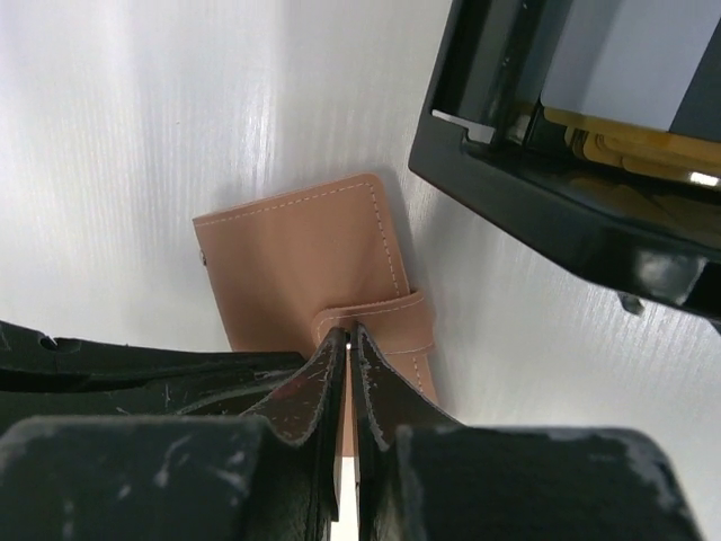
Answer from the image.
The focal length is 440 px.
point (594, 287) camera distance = 135 mm.
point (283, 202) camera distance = 155 mm.
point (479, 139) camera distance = 94 mm.
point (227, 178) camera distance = 171 mm.
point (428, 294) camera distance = 155 mm.
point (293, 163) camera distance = 159 mm.
